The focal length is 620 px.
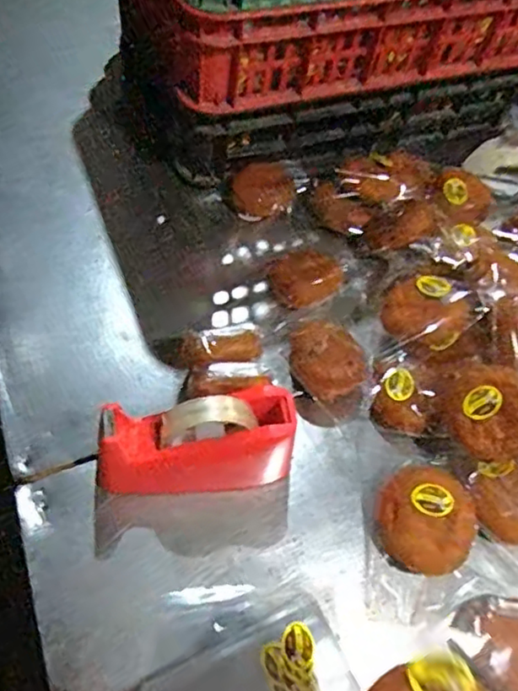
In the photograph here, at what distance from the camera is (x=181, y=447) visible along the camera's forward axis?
617 mm

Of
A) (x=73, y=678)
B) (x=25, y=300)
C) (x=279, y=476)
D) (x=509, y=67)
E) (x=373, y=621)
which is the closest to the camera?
(x=73, y=678)

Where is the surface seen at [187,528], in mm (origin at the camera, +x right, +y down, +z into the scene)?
(-75, 190, 652)

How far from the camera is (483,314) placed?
0.732 m

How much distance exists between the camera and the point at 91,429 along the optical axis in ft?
2.305

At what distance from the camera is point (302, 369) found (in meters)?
0.733

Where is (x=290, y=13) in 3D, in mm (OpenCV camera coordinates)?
(38, -395, 720)

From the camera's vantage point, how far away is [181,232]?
0.877 meters

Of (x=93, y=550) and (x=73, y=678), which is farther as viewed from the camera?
(x=93, y=550)

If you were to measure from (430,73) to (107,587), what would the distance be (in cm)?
80.6

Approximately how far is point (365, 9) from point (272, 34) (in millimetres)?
129

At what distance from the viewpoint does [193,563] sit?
636 millimetres

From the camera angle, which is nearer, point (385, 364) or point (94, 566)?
point (94, 566)

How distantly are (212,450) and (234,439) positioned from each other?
0.025 meters

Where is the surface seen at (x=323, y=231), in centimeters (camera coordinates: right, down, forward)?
(9.1, -16.1, 86.7)

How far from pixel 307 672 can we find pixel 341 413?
10.71 inches

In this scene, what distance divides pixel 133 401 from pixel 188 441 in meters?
0.132

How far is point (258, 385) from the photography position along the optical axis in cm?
64.5

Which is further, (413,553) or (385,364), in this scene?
(385,364)

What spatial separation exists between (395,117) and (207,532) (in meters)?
0.682

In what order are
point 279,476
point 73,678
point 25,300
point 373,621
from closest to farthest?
point 73,678, point 373,621, point 279,476, point 25,300

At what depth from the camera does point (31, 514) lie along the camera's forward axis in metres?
0.642

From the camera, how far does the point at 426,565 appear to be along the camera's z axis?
0.638 metres
